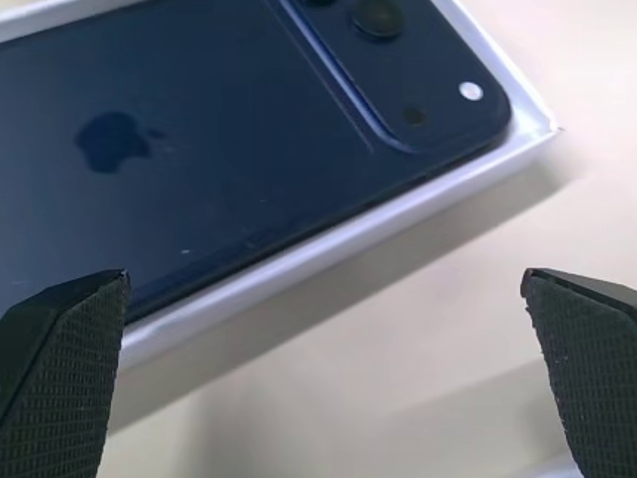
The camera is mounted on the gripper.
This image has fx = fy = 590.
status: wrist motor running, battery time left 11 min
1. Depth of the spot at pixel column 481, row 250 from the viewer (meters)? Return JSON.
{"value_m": 0.163}
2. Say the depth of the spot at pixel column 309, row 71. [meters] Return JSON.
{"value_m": 0.159}
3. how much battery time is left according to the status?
there are 11 minutes of battery time left.
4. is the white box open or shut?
it's open
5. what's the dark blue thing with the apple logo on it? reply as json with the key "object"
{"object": "phone"}
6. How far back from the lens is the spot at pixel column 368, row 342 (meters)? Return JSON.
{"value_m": 0.144}
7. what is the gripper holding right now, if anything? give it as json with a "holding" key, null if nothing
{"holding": null}
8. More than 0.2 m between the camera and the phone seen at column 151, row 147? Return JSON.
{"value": false}
